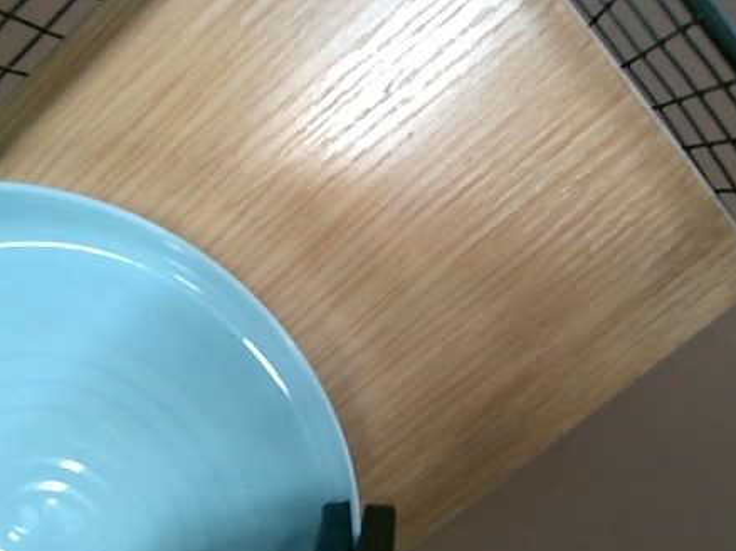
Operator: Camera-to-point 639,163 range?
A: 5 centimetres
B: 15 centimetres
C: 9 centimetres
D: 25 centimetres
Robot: B: 15 centimetres
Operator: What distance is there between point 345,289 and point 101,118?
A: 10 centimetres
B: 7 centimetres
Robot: B: 7 centimetres
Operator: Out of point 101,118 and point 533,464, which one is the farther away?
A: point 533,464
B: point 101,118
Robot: A: point 533,464
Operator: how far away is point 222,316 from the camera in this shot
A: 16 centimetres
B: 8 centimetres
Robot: A: 16 centimetres
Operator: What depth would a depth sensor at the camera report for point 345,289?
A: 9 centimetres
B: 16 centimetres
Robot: B: 16 centimetres
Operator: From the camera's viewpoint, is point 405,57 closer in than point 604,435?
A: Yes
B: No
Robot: A: Yes
